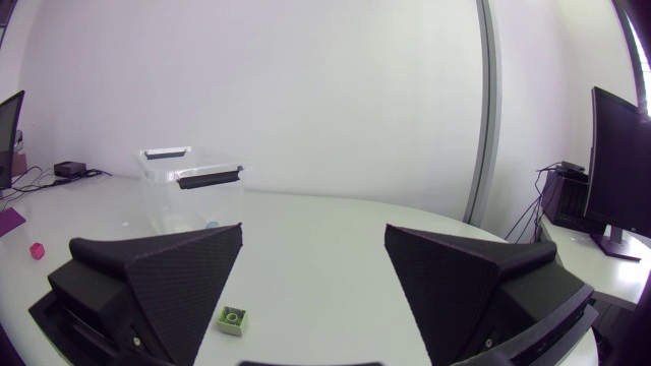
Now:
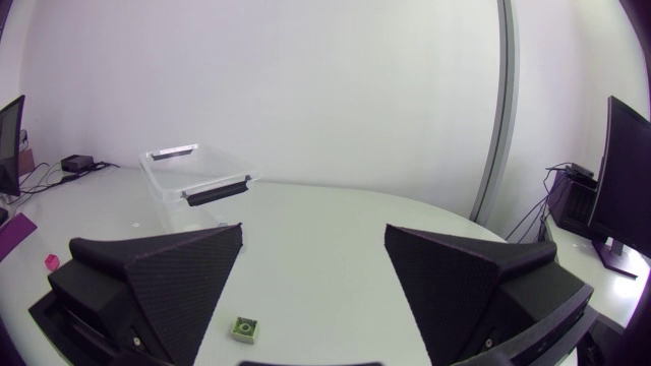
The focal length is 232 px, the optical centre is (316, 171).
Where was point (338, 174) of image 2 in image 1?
[328, 183]
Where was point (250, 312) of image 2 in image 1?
[239, 305]
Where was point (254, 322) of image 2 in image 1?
[242, 312]
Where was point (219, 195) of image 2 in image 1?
[211, 182]
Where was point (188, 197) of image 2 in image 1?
[180, 180]
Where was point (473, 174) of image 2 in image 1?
[463, 180]
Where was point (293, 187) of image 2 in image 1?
[284, 196]
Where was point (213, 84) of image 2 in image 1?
[207, 94]
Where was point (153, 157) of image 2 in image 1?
[146, 155]
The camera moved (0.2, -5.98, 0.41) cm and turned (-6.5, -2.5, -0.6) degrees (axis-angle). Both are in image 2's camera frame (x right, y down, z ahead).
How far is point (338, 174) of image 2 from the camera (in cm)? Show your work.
Same point in image 1: (328, 183)
Lens distortion: small
Without the rotation = (328, 183) rotated by (6.5, 2.5, 0.6) degrees = (338, 157)
Parallax in y = 157 - 174 = -17 px
Pixels from centre = 157 - 171 = -14 px
Depth = (focal length * move down - pixels from centre * move ahead) / parallax = (232 * (-5.98) - (-14) * 0.41) / (-17) = (-1387.36 - (-5.74)) / (-17) = -1381.62 / (-17) = 81.3 cm
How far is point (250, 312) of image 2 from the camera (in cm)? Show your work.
Same point in image 1: (239, 305)
Lens distortion: too large to triangulate
Estimated depth ~ 29.7 cm
